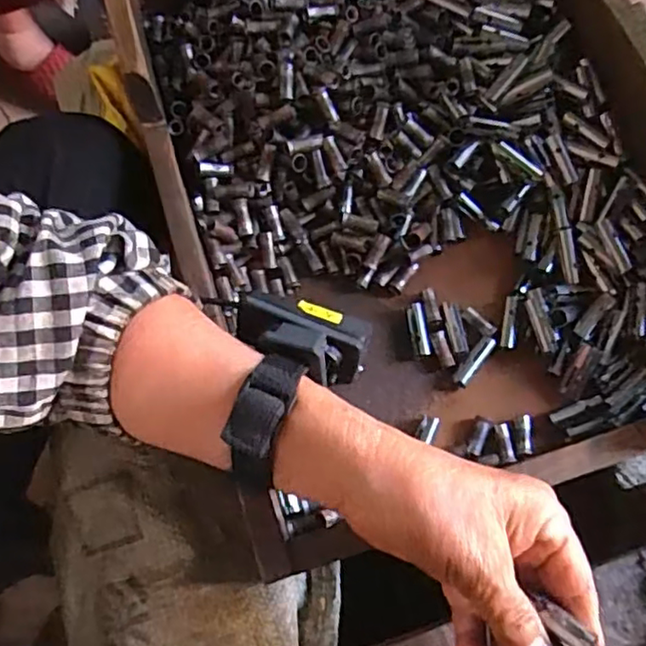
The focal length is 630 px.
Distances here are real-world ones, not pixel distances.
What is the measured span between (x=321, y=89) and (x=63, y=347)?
238 mm

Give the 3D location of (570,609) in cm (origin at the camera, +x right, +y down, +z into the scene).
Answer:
(11.1, 12.7, 28.4)

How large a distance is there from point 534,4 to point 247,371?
1.140 feet

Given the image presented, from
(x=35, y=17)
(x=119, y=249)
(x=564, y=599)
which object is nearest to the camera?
(x=564, y=599)

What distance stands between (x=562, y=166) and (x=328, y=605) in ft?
1.063

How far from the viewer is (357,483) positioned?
0.283 m

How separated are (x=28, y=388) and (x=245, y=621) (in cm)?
18.1

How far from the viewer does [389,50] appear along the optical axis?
441mm

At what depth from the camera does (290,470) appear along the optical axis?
304mm

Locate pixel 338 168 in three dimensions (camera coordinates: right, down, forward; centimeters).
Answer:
(1.1, -10.5, 42.5)

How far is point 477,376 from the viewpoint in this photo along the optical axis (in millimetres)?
414

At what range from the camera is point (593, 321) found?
0.405m

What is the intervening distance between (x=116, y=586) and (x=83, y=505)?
2.07 inches

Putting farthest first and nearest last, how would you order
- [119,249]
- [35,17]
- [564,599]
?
[35,17], [119,249], [564,599]

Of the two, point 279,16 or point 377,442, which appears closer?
point 377,442

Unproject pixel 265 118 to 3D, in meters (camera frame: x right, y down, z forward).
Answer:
(-0.039, -0.139, 0.423)

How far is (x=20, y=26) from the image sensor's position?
3.150ft

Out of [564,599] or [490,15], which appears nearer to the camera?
[564,599]

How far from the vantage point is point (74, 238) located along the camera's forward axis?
31.0 cm

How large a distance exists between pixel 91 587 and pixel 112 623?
0.091 feet

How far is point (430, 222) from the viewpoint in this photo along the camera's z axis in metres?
0.444

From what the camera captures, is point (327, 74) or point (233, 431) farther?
point (327, 74)

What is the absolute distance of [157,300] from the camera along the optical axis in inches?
12.59
